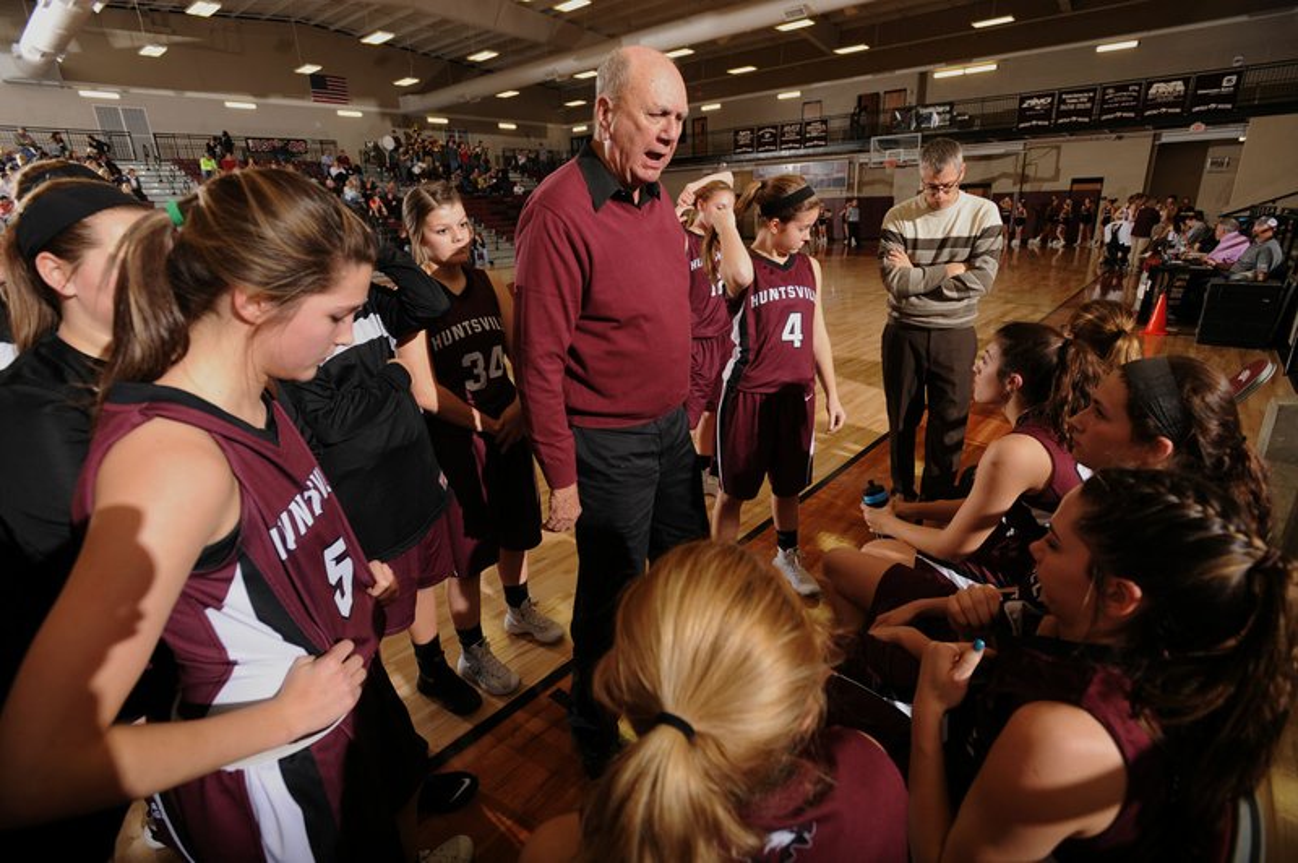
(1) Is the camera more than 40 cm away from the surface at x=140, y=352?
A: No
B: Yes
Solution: B
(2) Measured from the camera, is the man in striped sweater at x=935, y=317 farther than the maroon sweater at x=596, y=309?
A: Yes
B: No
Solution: A
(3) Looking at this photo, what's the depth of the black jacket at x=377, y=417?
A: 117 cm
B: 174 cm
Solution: B
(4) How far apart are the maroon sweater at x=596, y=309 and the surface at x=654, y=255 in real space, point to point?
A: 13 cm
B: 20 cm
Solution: B
